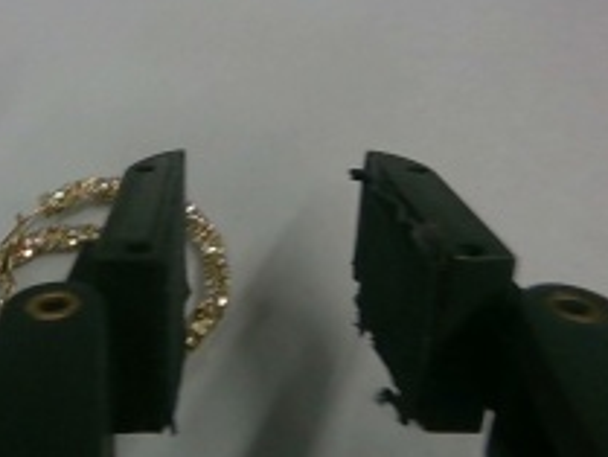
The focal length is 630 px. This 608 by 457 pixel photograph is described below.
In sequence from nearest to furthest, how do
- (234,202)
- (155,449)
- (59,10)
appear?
1. (155,449)
2. (234,202)
3. (59,10)

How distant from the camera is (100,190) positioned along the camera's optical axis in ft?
0.433

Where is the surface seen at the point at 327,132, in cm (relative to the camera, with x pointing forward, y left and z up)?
(14.7, -0.5, 2.2)

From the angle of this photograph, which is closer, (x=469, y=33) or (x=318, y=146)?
(x=318, y=146)

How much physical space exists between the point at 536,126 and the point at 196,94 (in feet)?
0.262

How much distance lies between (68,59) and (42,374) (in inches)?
4.43

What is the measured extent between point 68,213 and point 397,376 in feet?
0.255

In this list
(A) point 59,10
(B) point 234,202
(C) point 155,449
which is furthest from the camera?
(A) point 59,10

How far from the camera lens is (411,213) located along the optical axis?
0.086m

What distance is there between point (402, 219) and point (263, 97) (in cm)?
7.5

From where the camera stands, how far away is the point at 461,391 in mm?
82

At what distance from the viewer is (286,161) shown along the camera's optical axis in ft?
0.465

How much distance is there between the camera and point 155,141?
5.54 inches

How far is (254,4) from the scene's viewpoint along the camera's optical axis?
0.166m

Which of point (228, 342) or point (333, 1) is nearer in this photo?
point (228, 342)

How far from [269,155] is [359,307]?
0.041 metres

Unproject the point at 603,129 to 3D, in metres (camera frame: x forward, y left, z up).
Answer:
(0.155, -0.068, 0.023)

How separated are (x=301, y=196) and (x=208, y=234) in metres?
0.022

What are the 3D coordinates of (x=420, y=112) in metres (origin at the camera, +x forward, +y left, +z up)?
(0.152, -0.027, 0.028)

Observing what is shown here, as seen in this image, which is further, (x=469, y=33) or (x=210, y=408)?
(x=469, y=33)

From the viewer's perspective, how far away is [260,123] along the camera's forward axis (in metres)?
0.146

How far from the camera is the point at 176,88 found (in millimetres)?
149

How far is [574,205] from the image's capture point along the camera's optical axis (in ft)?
0.471
